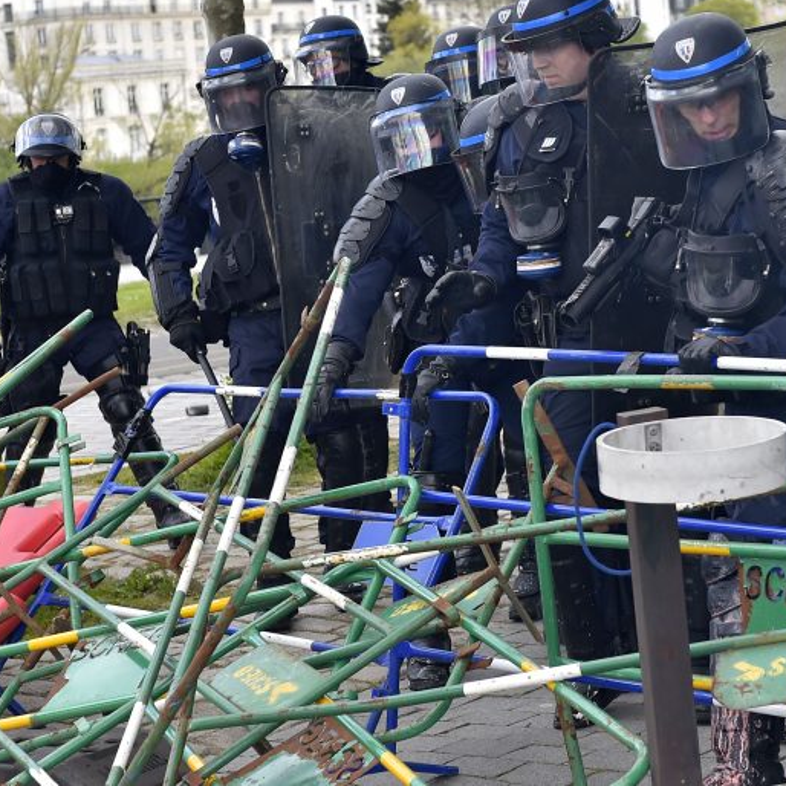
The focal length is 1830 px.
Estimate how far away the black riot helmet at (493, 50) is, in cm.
754.7
